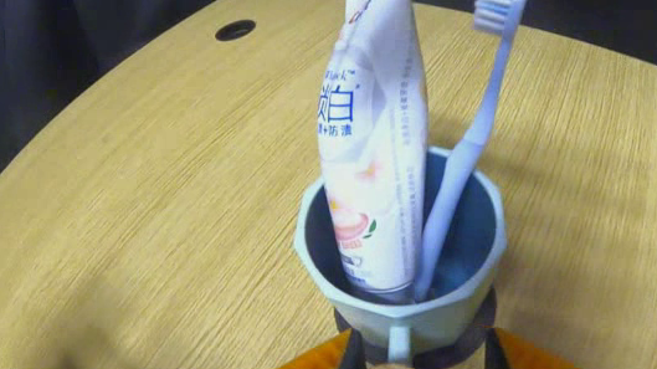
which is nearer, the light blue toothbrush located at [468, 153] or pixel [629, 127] the light blue toothbrush located at [468, 153]
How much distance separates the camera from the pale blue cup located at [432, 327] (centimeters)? about 13.0 centimetres
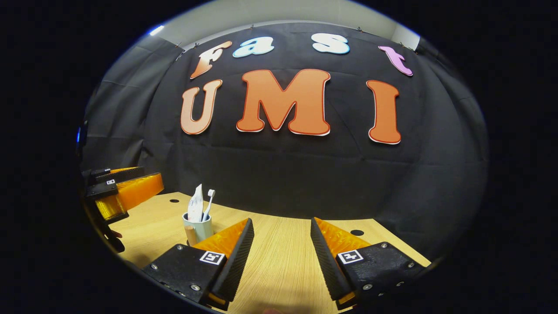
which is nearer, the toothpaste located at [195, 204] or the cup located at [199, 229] the cup
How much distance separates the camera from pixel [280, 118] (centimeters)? about 48.5 centimetres
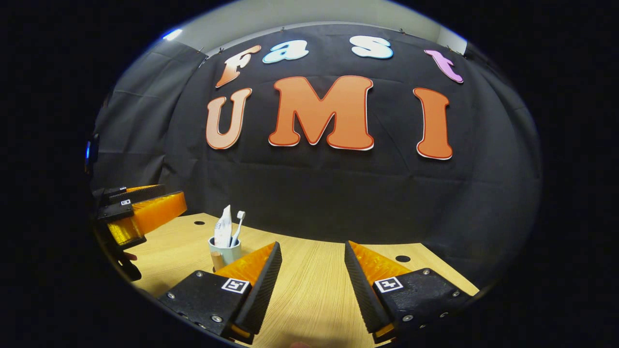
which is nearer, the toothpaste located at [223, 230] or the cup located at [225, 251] the cup
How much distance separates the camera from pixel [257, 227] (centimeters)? about 62.0 centimetres
